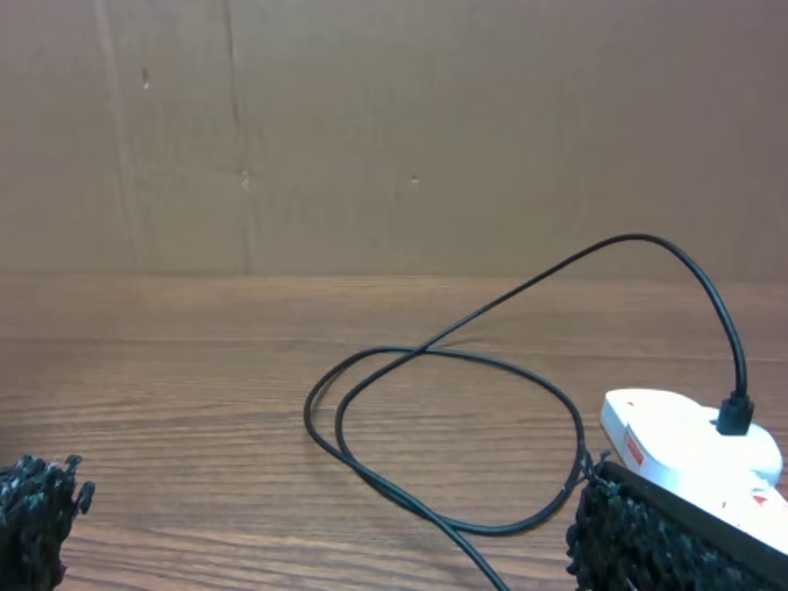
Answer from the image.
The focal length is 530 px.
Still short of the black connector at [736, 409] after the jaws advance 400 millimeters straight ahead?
nope
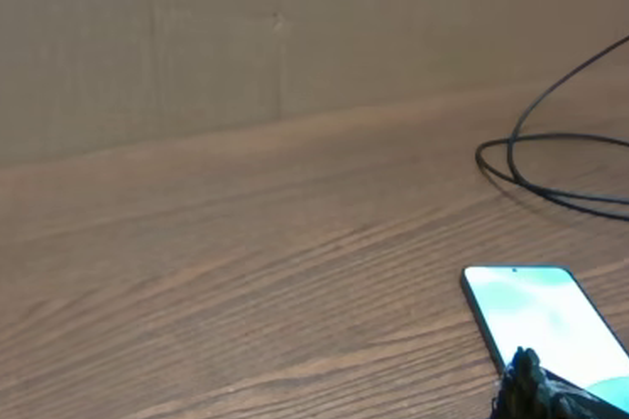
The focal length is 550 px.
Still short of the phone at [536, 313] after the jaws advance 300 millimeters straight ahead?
nope
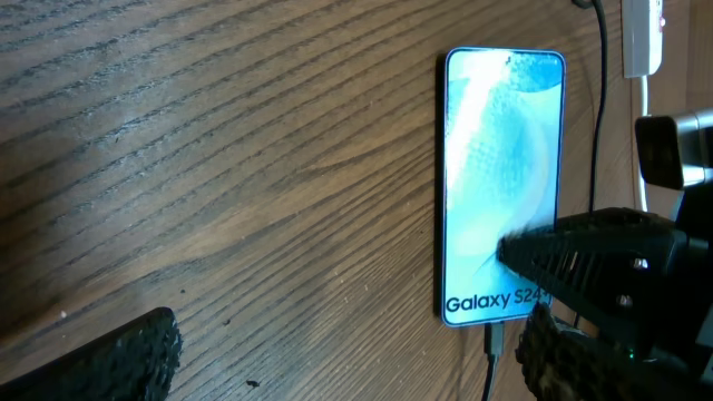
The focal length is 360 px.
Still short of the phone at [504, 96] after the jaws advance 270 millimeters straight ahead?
nope
